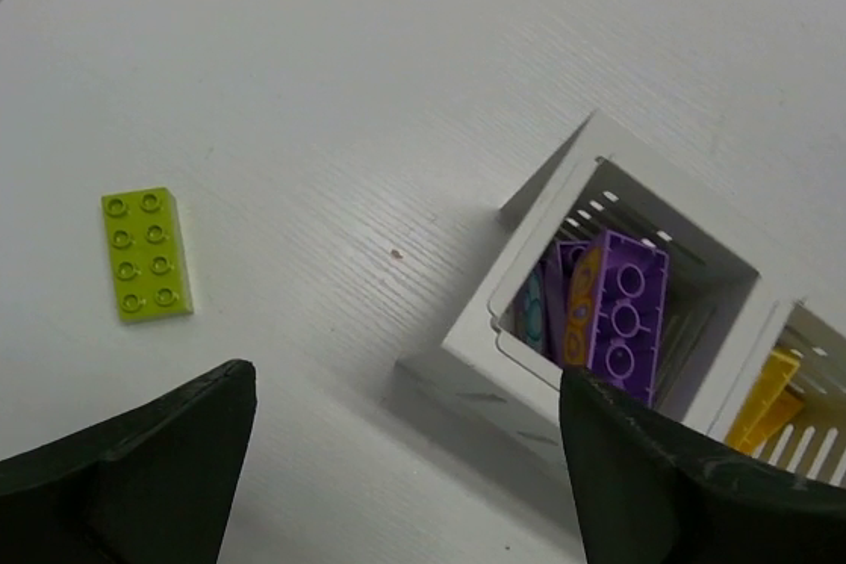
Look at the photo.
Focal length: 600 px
If this photo were placed immediately to the right of another photo, would the lime green lego at (143, 233) be closer to the join than to this photo's outer edge?
yes

If the white box at (742, 300) must end up exactly halfway across the photo, which way does it travel, left or right?
left

